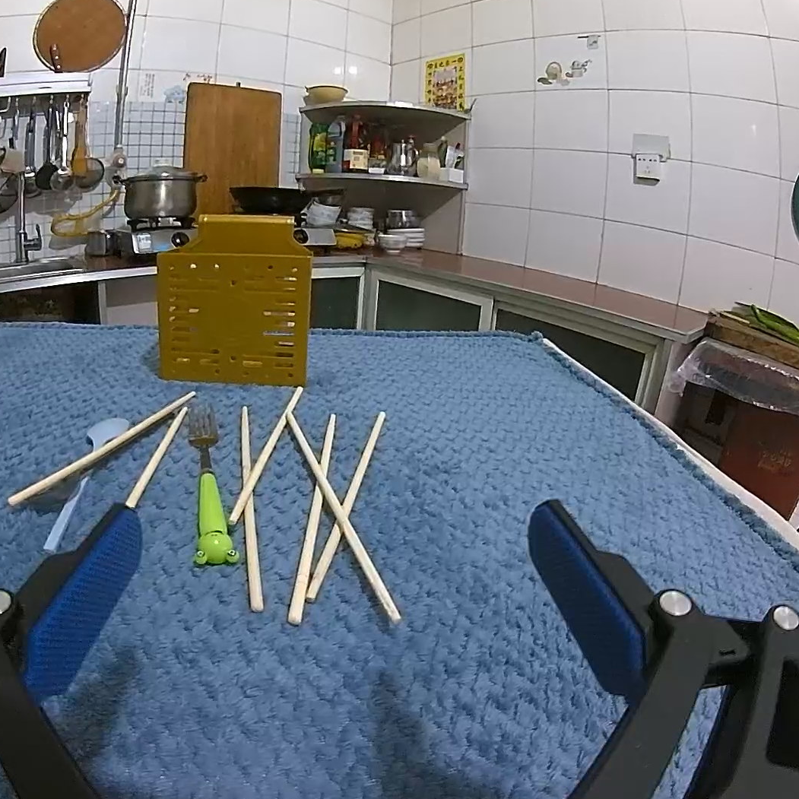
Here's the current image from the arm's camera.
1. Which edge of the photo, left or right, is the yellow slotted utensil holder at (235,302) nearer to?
left
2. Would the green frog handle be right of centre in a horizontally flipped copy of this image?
yes
